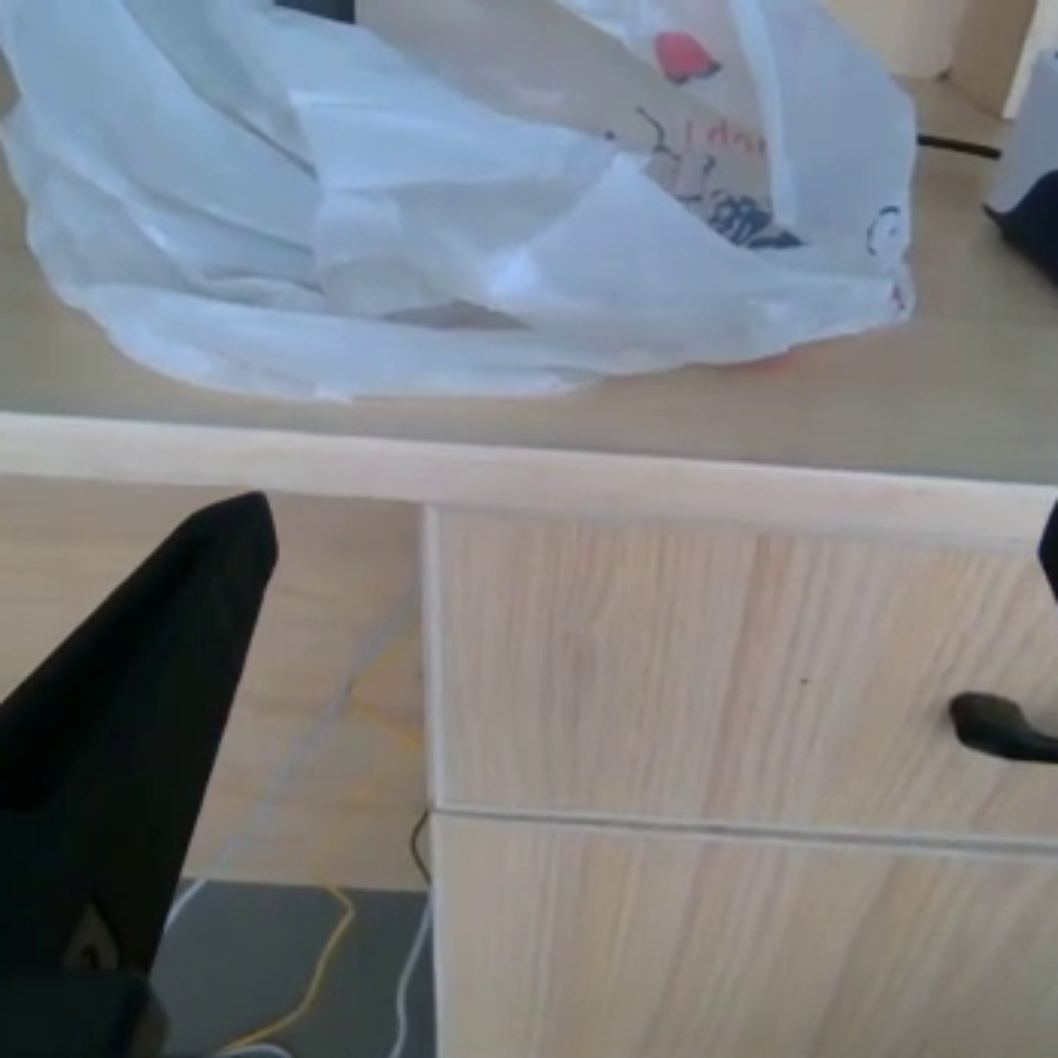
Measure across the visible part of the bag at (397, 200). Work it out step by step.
Actual span ≈ 27.2 cm
Endpoints: (25, 200), (910, 200)
Span in pixels = 910 - 25 = 885 px
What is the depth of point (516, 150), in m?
0.17
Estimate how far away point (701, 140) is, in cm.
41.1
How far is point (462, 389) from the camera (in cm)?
26.3
